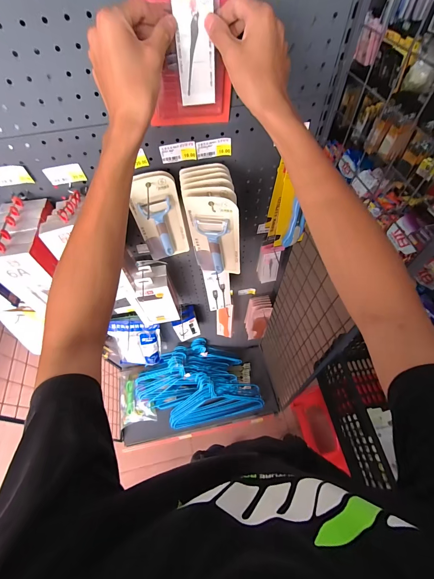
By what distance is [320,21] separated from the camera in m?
0.334

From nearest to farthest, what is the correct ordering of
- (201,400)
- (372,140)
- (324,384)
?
(324,384) → (201,400) → (372,140)

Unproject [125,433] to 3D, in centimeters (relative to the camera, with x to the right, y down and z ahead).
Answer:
(-43.5, 68.9, 123.2)

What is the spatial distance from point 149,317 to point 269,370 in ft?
2.654

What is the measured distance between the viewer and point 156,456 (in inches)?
48.43

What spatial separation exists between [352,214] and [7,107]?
464mm

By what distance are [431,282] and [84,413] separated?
180.6 cm

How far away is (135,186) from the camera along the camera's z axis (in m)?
0.440

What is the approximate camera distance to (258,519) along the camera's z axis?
23.6 centimetres

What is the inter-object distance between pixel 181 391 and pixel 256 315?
2.122ft

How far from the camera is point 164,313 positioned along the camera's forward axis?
0.745 meters

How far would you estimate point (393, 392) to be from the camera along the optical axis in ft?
0.750

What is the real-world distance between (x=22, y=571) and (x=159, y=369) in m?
1.094

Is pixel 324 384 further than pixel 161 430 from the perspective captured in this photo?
No

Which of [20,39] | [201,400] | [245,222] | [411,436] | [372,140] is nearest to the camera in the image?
[411,436]

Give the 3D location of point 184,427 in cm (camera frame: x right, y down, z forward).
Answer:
(-15.4, 65.5, 122.6)

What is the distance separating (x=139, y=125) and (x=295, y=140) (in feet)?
0.538

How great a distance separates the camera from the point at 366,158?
6.260 ft

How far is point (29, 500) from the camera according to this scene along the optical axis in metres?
0.188

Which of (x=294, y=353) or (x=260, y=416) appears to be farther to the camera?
(x=260, y=416)

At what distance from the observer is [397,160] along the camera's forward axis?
5.395 feet

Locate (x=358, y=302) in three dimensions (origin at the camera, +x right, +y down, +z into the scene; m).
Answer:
(0.150, 0.014, 0.275)

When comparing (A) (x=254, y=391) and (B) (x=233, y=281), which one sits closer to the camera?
(B) (x=233, y=281)
